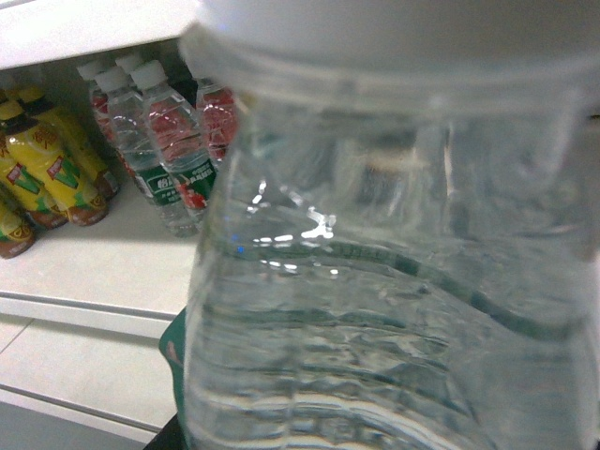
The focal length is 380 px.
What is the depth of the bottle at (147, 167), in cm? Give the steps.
Actual span ≈ 21.9 cm
Edge pixels: (107, 72), (176, 235)
Apparent span = √((176 − 107)² + (235 − 72)²) = 177 px
Distance from the camera = focal length × actual span ÷ apparent span = 380 × 21.9 ÷ 177 = 47.0 cm
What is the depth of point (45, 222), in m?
0.630
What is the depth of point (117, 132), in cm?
43.6
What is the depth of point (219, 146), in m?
0.383
